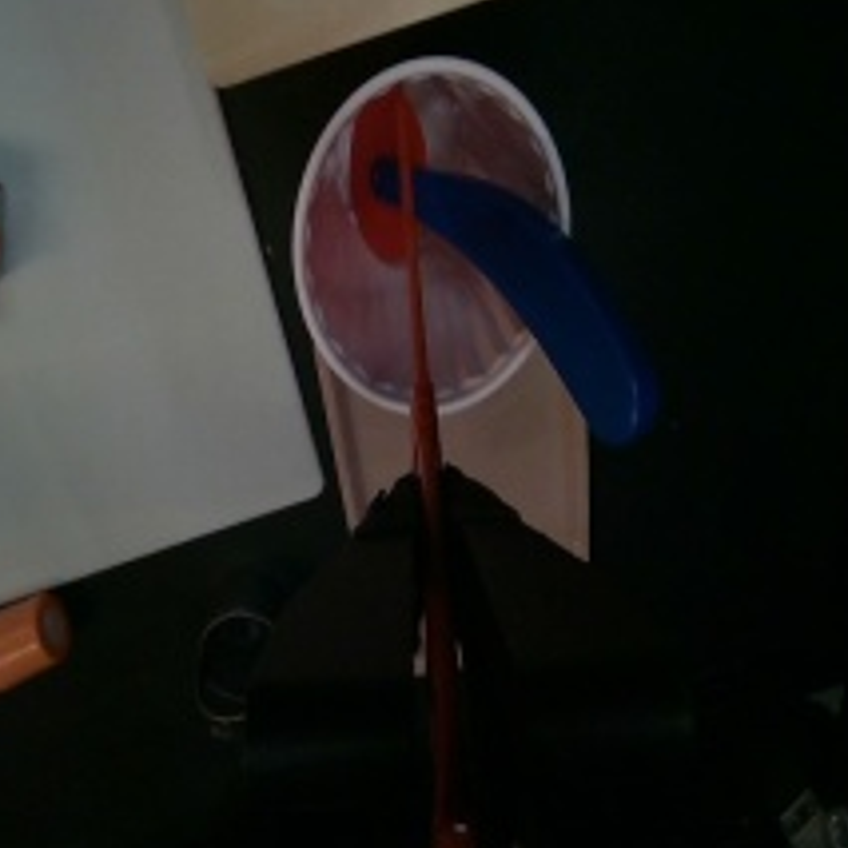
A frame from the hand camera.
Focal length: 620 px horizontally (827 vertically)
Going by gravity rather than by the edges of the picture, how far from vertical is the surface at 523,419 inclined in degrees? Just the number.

89

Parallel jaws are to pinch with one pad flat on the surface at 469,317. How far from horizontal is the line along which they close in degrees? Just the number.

11

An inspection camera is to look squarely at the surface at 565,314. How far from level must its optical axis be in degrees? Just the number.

32

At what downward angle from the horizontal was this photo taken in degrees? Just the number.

59

